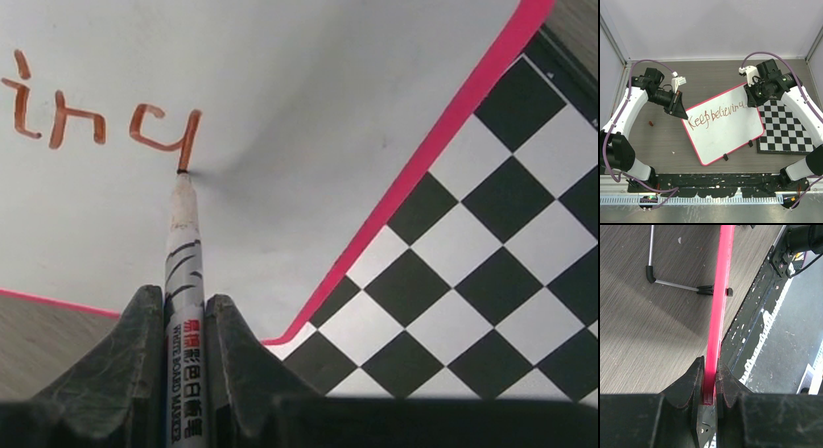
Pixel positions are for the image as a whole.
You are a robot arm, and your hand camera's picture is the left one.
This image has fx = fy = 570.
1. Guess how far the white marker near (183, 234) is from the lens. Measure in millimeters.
~152 millimeters
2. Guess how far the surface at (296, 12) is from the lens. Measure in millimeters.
~121 millimeters
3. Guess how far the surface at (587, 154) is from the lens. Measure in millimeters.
~329 millimeters
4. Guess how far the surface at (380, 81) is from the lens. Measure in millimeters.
~136 millimeters
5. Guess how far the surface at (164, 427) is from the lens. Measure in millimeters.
~101 millimeters
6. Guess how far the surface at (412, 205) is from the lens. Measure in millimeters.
~330 millimeters
